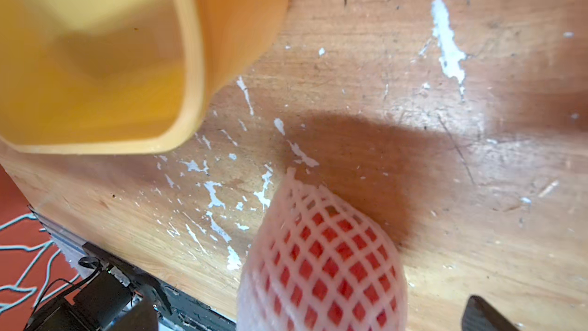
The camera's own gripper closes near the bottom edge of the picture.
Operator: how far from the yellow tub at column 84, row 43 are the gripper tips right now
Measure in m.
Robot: 0.231m
